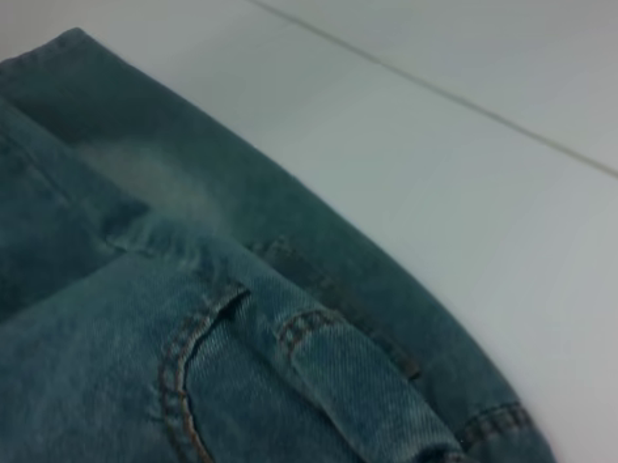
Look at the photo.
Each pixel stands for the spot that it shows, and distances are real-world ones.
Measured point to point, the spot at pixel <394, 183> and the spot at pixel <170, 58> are 8 in apart.
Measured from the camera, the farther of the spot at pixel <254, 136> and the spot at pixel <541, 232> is the spot at pixel <254, 136>.
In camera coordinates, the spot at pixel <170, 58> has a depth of 21 in.
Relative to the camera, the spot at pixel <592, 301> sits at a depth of 14 in.
